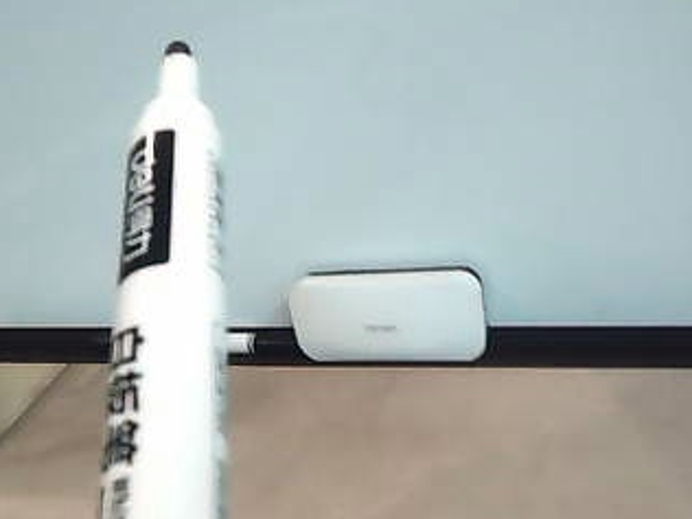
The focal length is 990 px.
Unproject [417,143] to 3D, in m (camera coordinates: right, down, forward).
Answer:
(0.042, -0.069, 0.620)

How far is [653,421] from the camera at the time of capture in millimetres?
1653

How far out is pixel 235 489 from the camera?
5.591 ft

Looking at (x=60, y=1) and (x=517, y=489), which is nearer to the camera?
(x=60, y=1)

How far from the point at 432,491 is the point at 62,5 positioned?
1136mm

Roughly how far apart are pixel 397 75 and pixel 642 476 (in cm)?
111.5

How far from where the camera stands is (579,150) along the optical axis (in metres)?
0.593

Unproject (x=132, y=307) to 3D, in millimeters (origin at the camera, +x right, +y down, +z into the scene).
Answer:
(-26, 6, 119)

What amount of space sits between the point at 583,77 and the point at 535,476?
1.118 m

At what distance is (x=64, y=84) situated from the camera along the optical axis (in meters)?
0.679

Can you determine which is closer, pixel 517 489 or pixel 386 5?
pixel 386 5

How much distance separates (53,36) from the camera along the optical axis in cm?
66.4

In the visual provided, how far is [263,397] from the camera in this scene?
1.962m

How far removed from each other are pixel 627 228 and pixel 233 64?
258 millimetres

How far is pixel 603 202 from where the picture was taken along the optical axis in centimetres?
60.2

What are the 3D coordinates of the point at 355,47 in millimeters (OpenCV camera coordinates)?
(5, -124, 604)

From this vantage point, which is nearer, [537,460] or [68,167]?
[68,167]

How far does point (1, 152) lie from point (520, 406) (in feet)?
4.028

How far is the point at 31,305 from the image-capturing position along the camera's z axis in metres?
0.787

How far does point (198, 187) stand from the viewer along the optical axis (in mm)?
133

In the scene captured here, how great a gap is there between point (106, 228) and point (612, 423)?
116.7 centimetres
